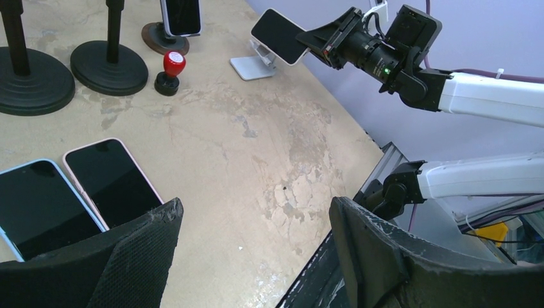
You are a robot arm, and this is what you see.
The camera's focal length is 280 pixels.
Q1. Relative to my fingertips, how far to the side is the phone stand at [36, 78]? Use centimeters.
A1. Something like 31.9 cm left.

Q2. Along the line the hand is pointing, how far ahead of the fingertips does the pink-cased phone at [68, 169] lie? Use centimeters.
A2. The pink-cased phone at [68, 169] is 13.7 cm ahead.

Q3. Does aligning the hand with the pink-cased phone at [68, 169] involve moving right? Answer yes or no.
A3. no

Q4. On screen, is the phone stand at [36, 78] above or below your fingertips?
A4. The phone stand at [36, 78] appears above the fingertips in the image.

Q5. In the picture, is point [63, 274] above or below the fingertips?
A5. Point [63, 274] appears below the fingertips in the picture.

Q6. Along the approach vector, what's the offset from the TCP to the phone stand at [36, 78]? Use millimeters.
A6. That'd be 249 mm.

